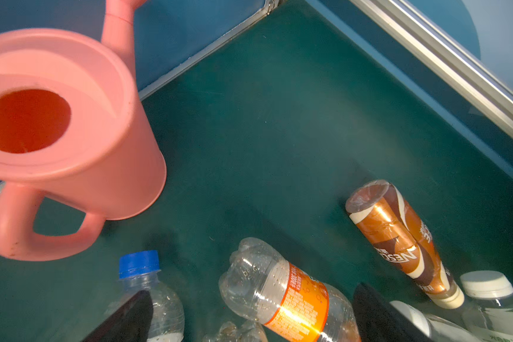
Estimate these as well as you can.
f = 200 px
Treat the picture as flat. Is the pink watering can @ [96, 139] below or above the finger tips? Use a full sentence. In the picture, the pink watering can @ [96, 139] is above the finger tips.
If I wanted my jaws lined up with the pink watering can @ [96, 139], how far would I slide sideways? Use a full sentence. Lining my fingers up with the pink watering can takes a sideways move of 8.4 cm to the left.
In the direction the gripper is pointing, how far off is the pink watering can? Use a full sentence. To be level with the pink watering can, the gripper must still advance 5.0 cm.
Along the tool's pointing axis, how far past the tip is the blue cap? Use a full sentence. Along where the gripper points, the separation between its tips and the blue cap is 5.8 cm.
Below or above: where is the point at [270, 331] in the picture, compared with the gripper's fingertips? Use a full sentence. The point at [270, 331] appears below the gripper's fingertips in the picture.
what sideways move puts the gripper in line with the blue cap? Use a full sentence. The lateral offset of the blue cap from the gripper fingertips is 9.0 cm to the left.
